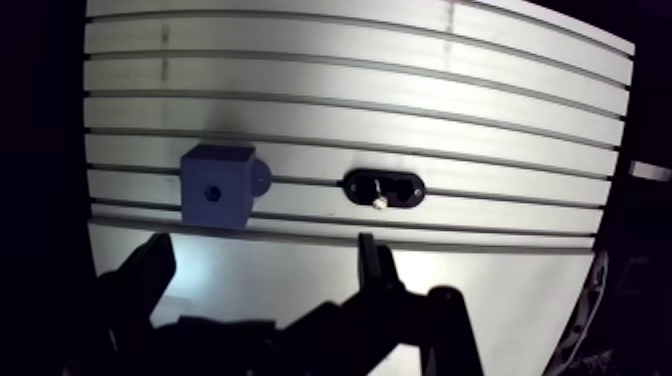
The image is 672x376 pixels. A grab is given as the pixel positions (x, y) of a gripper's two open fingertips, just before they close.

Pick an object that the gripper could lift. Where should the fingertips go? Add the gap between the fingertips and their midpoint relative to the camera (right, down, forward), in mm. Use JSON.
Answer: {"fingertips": [[373, 215], [378, 166]], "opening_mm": 62, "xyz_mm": [53, -9, 464]}

